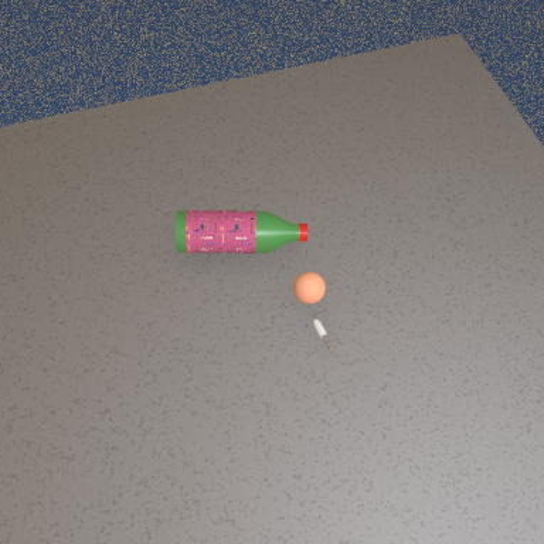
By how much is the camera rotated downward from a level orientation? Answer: 59°
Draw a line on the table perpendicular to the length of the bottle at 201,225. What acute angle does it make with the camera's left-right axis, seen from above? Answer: 85°
